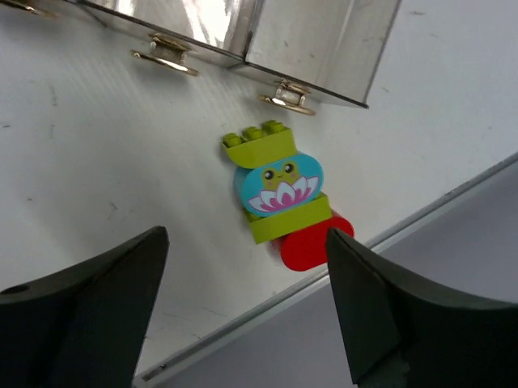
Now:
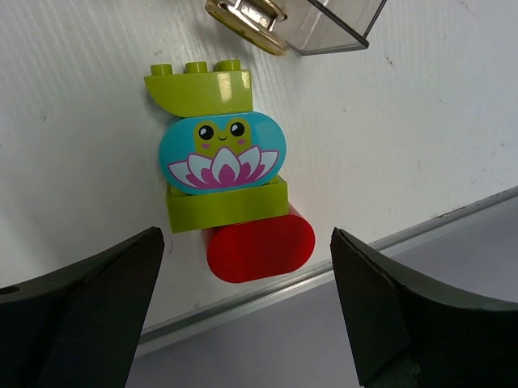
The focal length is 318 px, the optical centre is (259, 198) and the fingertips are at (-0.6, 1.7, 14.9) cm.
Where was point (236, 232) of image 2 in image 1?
[298, 235]
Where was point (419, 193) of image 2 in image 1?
[427, 179]
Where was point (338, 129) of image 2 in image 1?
[357, 146]
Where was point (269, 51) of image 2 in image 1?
[300, 112]
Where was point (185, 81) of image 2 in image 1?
[251, 146]
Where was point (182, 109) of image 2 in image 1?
[252, 164]
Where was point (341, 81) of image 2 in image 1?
[353, 113]
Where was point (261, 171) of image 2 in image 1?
[309, 191]
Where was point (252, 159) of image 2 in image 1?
[302, 185]
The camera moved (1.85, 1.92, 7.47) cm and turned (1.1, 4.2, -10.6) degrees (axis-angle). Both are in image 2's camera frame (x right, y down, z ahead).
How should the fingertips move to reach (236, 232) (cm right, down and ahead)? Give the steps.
In image 1: (298, 235)
Lens distortion: small
With the camera's turn undone = (298, 235) rotated by (-1.1, -4.2, 10.6) degrees = (267, 245)
Disparity in x = 267 - 236 = 31 px
Pixels from centre = 267 - 259 = 8 px
Depth = (focal length * move right - pixels from centre * move ahead) / disparity = (318 * 1.85 - 8 * 7.47) / 31 = (588.3 - 59.76) / 31 = 528.54 / 31 = 17.0 cm
Right of the camera = (x - centre x) * depth / focal length = (236 - 259) * 17.0 / 318 = -1.2 cm
Down from the camera = (y - centre y) * depth / focal length = (232 - 198) * 17.0 / 318 = 1.8 cm
From the fingertips = (right, down, depth) - fingertips = (-1.2, 1.8, 17.0) - (-0.6, 1.7, 14.9) = (-0.6, 0.1, 2.1) cm
If I closed now, would that point be between the fingertips? maybe
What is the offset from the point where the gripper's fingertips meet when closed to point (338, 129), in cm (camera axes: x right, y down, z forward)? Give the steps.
In image 1: (357, 146)
Lens distortion: small
With the camera's turn undone = (357, 146) rotated by (-1.1, -4.2, 10.6) degrees = (339, 170)
Disparity in y = 170 - 129 = 41 px
Pixels from centre = 170 - 198 = -28 px
Depth = (focal length * move down - pixels from centre * move ahead) / disparity = (318 * 1.92 - (-28) * 7.47) / 41 = (610.56 - (-209.16)) / 41 = 819.72 / 41 = 20.0 cm
Right of the camera = (x - centre x) * depth / focal length = (338 - 259) * 20.0 / 318 = 5.0 cm
Down from the camera = (y - centre y) * depth / focal length = (129 - 198) * 20.0 / 318 = -4.3 cm
From the fingertips = (right, down, depth) - fingertips = (5.0, -4.3, 20.0) - (-0.6, 1.7, 14.9) = (5.6, -6.0, 5.1) cm
If I closed now, would that point be between the fingertips? no
